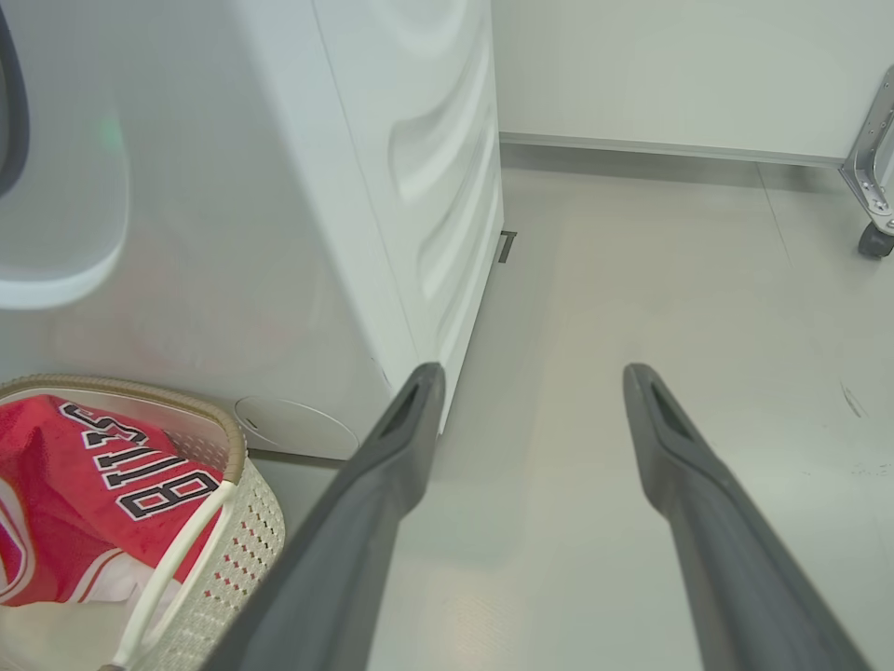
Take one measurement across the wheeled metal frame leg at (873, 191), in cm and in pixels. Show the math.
Actual size ≈ 24.5 cm
Opposite edges: (871, 255), (878, 91)
Apparent size = √((878 - 871)² + (255 - 91)²) = 164 px
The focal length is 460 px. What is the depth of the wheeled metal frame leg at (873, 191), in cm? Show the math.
Depth = focal length · actual size / apparent size = 460 · 24.5 / 164 = 68.7 cm
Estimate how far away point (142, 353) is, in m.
0.340
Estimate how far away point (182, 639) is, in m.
0.277
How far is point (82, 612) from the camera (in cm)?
36.1
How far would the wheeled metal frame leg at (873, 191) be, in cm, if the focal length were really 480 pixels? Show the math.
Depth = focal length · actual size / apparent size = 480 · 24.5 / 164 = 71.7 cm
